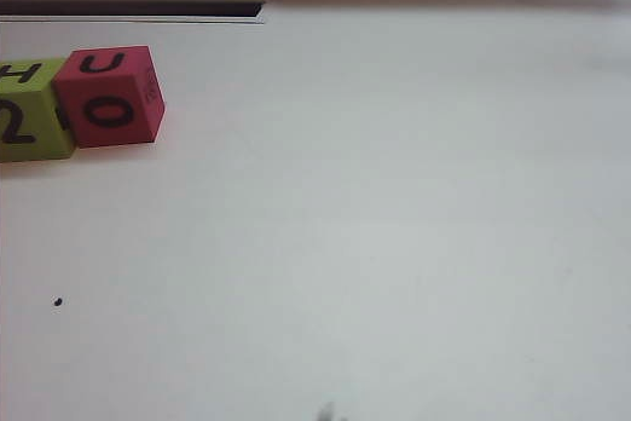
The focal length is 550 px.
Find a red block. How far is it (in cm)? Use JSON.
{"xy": [109, 96], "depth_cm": 36.1}
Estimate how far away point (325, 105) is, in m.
0.43
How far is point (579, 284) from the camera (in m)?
0.28
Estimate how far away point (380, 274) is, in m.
0.28
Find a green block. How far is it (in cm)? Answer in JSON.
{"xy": [29, 113], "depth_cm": 34.7}
